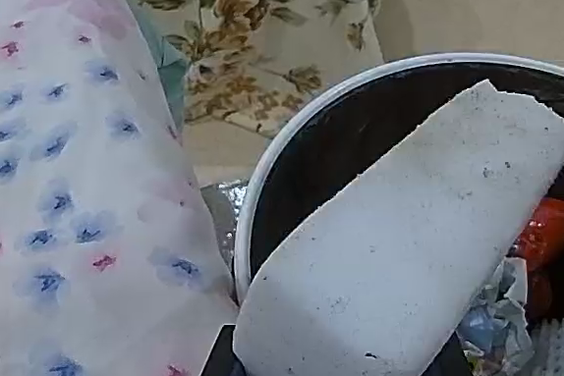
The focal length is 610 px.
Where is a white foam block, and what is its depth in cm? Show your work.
Location: (410, 269)
Edge pixels: (322, 205), (466, 308)
Apparent size = √((466 - 322)² + (308 - 205)²) = 177 px
Actual size ≈ 2.7 cm
Distance = focal length × actual size / apparent size = 610 × 2.7 / 177 = 9.3 cm
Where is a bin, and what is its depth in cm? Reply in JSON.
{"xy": [262, 181], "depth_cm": 20.6}
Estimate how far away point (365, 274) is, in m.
0.087
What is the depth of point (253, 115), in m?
0.879
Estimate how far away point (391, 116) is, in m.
0.258
